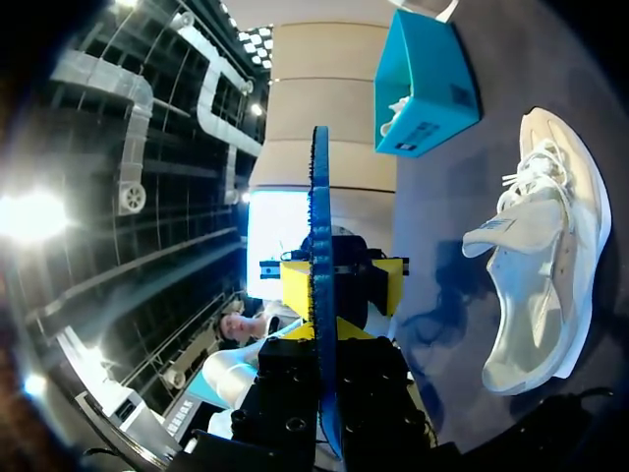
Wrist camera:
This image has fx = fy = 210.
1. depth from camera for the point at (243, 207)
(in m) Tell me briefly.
Measured from the camera, the point at (243, 207) is 6.65 meters away.
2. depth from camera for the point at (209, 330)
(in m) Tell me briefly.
Measured from the camera, the point at (209, 330) is 5.81 meters away.
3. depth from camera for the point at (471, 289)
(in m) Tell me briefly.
Measured from the camera, the point at (471, 289) is 0.31 meters away.
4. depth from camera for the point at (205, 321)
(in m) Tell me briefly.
Measured from the camera, the point at (205, 321) is 5.79 meters away.
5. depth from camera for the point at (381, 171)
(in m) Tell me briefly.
Measured from the camera, the point at (381, 171) is 1.96 meters away.
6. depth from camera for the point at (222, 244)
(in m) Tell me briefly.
Measured from the camera, the point at (222, 244) is 6.22 meters away.
